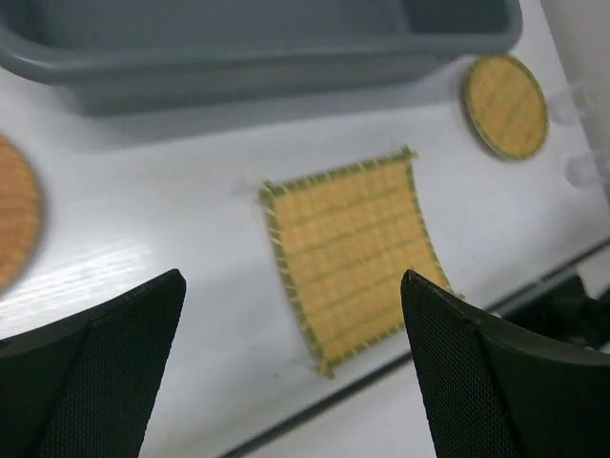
**Question:** How far away does the spot at pixel (78, 179) sit from the point where this was shot?
A. 0.728 meters B. 0.079 meters C. 0.166 meters D. 0.348 meters
**Answer:** D.

**Question:** how far the spot at pixel (368, 245) from the spot at pixel (140, 407)
A. 0.377 meters B. 0.193 meters
**Answer:** A.

**Question:** From where the camera sits, does the spot at pixel (140, 407) lie nearer than the spot at pixel (368, 245)?
A. Yes B. No
**Answer:** A.

**Question:** i need the depth for the spot at pixel (460, 315)
A. 0.095 meters B. 0.176 meters
**Answer:** A.

